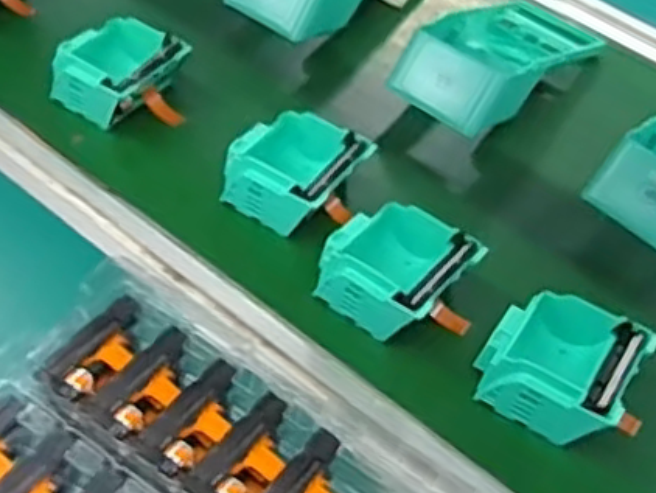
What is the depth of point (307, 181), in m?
0.580
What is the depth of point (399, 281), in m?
0.533
